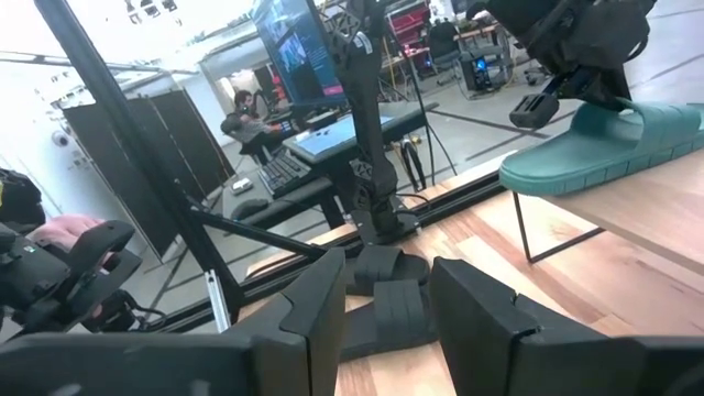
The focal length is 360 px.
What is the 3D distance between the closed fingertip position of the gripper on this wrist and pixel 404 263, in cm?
53.6

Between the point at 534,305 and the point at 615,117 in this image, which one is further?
the point at 615,117

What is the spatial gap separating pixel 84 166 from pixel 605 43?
4563 millimetres

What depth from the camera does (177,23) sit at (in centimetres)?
440.4

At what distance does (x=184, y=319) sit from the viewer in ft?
2.550

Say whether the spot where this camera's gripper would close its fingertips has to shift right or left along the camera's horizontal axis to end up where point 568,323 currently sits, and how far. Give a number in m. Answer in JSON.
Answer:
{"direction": "right", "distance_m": 0.027}

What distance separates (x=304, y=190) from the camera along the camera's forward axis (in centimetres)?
112.1

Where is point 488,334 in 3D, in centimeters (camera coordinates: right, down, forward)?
(2.6, 2.6, 6.8)

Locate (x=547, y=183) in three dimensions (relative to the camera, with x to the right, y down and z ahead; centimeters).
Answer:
(22.0, -1.9, 40.4)

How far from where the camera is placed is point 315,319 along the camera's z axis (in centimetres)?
6.3

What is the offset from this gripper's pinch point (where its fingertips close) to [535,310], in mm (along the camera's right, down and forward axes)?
(24, 3, -42)

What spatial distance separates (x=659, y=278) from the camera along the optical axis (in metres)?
0.448

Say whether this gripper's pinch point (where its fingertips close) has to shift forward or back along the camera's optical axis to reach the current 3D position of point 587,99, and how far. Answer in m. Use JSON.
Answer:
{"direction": "forward", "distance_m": 0.297}

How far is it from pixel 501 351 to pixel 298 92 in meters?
1.346

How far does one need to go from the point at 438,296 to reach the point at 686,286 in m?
0.506

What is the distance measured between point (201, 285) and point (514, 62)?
4.675 meters

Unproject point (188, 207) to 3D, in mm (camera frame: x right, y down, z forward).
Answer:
(-315, 15, 683)

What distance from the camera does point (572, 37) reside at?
1.175ft

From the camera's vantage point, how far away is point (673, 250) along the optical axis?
0.293 metres

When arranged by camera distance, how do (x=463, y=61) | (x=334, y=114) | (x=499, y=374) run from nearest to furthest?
1. (x=499, y=374)
2. (x=334, y=114)
3. (x=463, y=61)

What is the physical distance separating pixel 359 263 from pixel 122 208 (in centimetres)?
374.8

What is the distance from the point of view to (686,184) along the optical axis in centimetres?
35.9

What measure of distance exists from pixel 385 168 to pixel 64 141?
4.239 meters

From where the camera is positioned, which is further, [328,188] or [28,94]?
[28,94]

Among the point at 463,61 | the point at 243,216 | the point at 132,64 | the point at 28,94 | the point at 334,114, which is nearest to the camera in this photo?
the point at 243,216

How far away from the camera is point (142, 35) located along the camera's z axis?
4369mm
